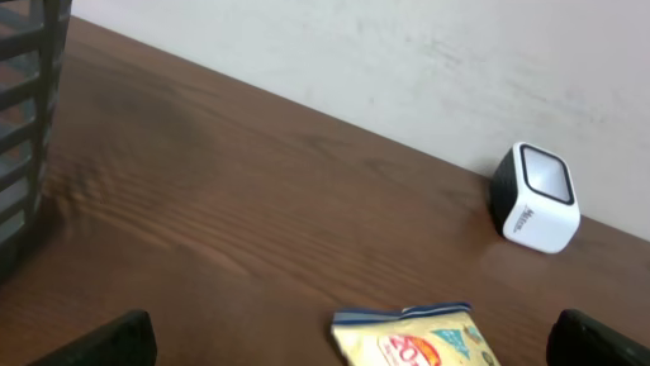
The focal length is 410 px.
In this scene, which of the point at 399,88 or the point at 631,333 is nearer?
the point at 631,333

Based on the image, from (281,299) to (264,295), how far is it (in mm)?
14

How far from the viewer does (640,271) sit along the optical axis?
0.544 meters

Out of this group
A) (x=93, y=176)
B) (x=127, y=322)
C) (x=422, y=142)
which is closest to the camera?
(x=127, y=322)

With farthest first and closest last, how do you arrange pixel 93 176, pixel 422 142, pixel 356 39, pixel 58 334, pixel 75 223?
pixel 422 142
pixel 356 39
pixel 93 176
pixel 75 223
pixel 58 334

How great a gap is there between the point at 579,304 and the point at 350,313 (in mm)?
297

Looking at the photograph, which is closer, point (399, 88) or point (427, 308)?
point (427, 308)

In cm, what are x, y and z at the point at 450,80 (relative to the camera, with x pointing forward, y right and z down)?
(56.6, 17.5, -14.3)

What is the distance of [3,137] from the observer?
0.606ft

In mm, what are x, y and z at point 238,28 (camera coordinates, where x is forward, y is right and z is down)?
(570, -117, -211)

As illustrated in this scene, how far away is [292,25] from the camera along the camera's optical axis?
560mm

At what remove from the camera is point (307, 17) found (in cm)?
55.2

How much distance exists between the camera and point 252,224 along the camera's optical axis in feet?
1.197

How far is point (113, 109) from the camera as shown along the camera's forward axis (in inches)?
17.09

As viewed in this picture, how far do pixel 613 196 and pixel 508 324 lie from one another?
0.393m

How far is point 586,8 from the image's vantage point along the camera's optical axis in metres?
0.503

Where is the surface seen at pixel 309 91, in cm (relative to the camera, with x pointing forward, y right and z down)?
(60.0, -2.1, -13.2)

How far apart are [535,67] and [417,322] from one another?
0.423 m

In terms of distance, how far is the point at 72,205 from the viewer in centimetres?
31.5

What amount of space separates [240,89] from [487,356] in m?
0.453

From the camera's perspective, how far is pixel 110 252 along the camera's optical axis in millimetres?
293

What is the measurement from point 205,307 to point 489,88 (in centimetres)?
47.2

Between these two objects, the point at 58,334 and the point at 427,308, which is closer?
the point at 58,334
